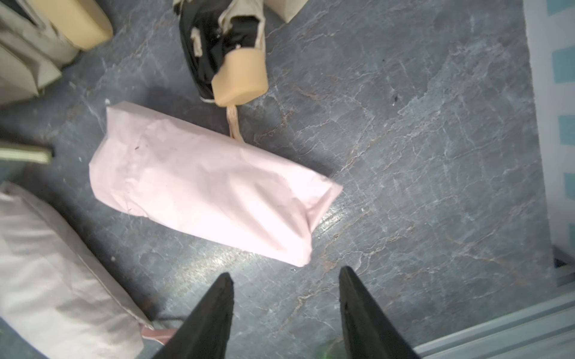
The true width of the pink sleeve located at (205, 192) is 0.08m.
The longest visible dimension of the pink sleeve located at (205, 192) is 0.18m.
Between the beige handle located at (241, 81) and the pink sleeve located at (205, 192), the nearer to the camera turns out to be the beige handle.
